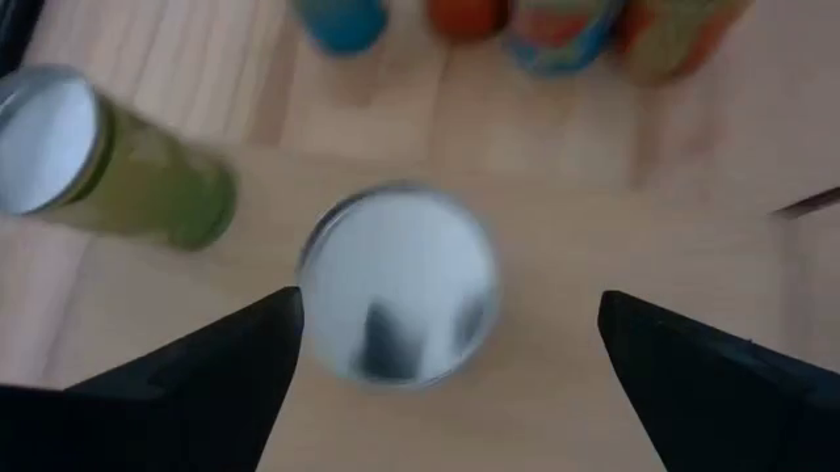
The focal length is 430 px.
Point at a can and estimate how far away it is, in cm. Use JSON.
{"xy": [100, 175], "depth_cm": 17.5}
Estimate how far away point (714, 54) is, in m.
0.27
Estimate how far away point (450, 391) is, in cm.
22.0
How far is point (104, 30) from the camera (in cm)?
34.9
